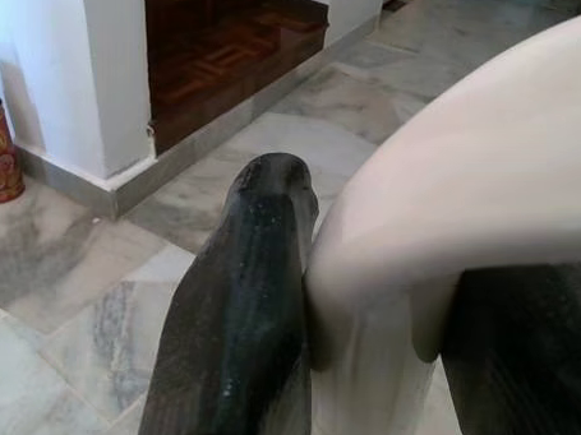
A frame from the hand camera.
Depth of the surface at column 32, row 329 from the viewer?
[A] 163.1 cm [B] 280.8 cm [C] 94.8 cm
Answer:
C
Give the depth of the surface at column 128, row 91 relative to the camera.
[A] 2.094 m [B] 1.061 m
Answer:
B
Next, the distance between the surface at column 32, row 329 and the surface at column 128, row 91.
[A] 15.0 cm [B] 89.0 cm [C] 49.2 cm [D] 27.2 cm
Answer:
C
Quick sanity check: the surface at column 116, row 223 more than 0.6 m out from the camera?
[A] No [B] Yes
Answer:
B
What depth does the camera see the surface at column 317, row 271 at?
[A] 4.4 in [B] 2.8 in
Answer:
B
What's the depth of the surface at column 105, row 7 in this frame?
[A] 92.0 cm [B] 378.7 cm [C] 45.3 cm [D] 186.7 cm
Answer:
A
